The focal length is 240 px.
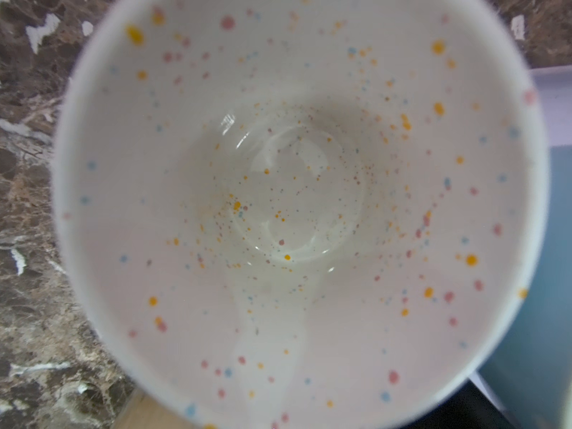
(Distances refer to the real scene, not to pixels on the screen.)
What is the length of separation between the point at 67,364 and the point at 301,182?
0.205m

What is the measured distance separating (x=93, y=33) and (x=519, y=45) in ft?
0.725

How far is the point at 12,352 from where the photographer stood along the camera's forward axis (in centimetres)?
17.4

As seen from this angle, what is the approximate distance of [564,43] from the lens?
0.119 m

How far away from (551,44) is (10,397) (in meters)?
0.404

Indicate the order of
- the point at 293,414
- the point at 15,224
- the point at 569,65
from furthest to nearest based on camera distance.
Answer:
the point at 15,224
the point at 569,65
the point at 293,414

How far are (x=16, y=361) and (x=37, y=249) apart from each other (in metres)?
0.087

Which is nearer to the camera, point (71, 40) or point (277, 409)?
point (277, 409)

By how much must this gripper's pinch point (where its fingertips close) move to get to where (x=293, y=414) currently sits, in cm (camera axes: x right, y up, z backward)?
(-0.1, 0.9, 4.1)

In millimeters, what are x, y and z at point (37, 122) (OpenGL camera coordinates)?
(-138, 48, -139)

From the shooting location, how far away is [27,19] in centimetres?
12.7

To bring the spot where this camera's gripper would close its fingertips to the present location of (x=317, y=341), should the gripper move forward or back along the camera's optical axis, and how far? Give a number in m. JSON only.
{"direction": "back", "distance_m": 0.022}

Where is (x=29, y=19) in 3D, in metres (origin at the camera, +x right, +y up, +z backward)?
(-0.131, 0.093, -0.127)

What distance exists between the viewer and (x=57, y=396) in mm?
182

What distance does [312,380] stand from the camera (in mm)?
60

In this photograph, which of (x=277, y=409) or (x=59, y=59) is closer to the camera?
(x=277, y=409)

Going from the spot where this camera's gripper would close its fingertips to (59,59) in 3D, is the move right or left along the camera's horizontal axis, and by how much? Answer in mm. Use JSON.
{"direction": "left", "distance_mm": 122}

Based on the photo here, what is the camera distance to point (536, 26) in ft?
0.388

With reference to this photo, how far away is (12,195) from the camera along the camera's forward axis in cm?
14.9

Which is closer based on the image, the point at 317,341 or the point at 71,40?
the point at 317,341

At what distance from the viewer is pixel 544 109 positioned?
0.123 meters

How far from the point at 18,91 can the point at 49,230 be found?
7.3 centimetres

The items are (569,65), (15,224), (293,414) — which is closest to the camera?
(293,414)

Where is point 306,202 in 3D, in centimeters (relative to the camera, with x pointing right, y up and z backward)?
(1.0, 0.6, -12.2)

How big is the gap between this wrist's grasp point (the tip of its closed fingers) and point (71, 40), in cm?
18.0

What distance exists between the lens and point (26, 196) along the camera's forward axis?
14.8 cm
